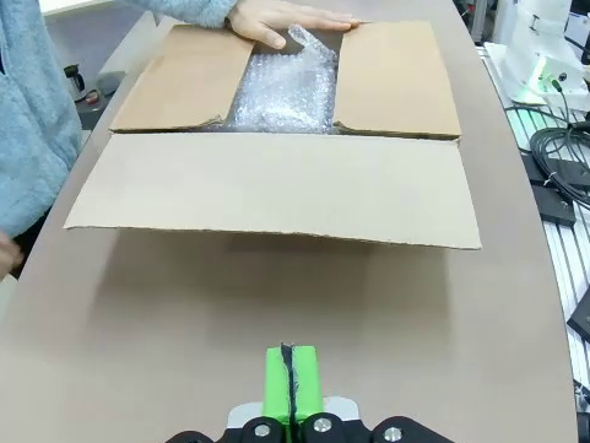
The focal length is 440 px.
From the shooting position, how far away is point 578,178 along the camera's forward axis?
681 millimetres

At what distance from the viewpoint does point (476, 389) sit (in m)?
0.35

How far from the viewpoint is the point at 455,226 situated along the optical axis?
0.33 metres

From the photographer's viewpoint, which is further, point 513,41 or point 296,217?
point 513,41

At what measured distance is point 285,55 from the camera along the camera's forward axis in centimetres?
55.2

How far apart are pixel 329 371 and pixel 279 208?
150 millimetres

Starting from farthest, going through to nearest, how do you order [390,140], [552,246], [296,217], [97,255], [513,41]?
[513,41], [552,246], [97,255], [390,140], [296,217]

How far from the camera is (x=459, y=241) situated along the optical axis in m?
0.32

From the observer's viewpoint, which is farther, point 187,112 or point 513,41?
point 513,41

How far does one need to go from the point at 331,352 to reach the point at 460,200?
0.17 m

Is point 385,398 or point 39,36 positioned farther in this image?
point 39,36

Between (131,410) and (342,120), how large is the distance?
33.3 cm

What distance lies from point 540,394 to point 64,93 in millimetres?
751

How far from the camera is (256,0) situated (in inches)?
21.91

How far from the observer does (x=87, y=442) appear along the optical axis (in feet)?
1.09

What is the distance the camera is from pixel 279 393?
119mm

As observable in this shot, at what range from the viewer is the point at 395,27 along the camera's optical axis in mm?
538

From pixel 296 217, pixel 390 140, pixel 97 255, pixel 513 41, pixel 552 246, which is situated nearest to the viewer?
pixel 296 217

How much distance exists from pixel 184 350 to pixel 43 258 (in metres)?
0.22

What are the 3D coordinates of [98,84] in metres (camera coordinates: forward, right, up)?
(1.553, -0.748, 0.544)

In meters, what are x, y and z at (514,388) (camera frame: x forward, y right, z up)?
(0.352, 0.203, -0.147)

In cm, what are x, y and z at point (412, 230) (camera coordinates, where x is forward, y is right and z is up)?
(32.8, 8.9, -0.6)

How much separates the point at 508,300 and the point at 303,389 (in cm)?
35.9
